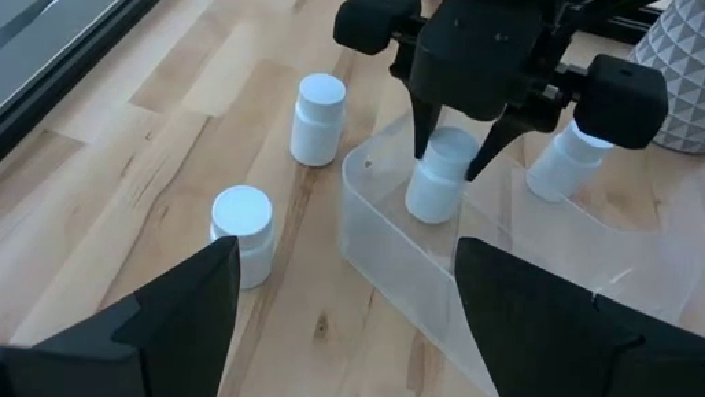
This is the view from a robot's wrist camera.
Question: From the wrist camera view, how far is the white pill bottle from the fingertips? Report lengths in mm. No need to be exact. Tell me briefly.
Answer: 248 mm.

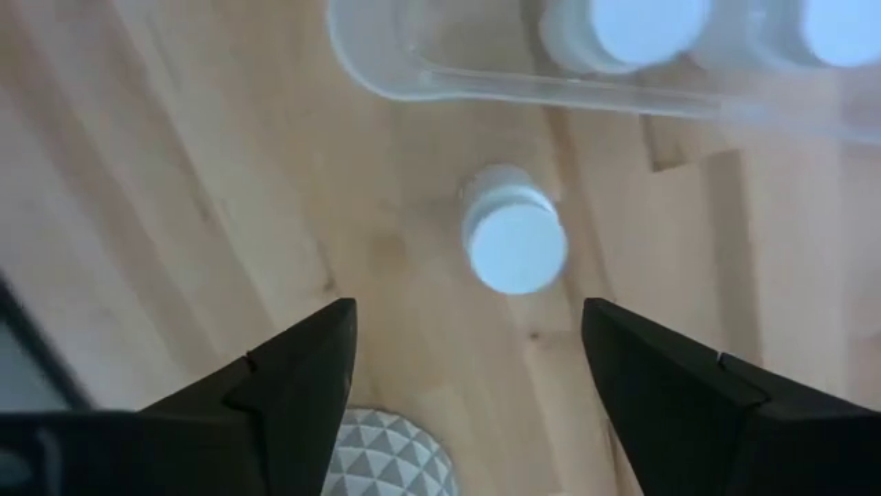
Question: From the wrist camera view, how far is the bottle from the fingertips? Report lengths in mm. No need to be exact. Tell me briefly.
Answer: 73 mm.

